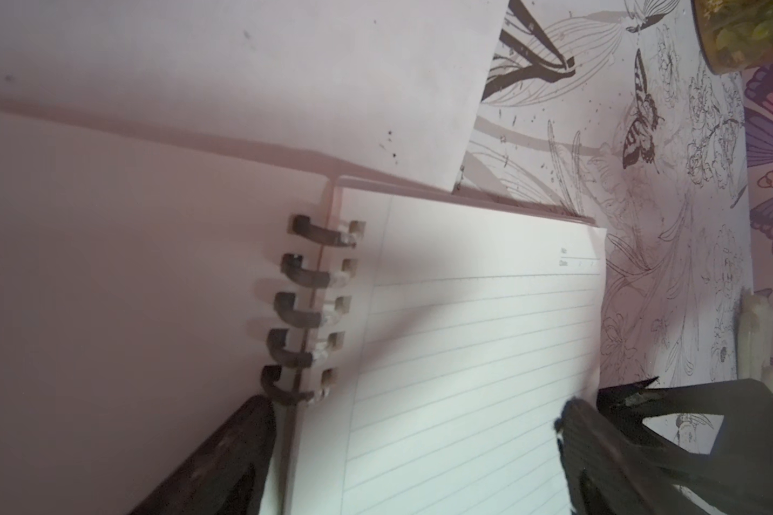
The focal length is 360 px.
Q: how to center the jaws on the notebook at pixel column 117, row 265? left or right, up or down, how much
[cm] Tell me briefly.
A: Roughly 6.1cm to the left and 4.6cm up.
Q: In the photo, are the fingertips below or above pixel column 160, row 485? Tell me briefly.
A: The fingertips appear above pixel column 160, row 485 in the photo.
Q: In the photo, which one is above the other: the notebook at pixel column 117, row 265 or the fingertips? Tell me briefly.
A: In the photo, the notebook at pixel column 117, row 265 is above the fingertips.
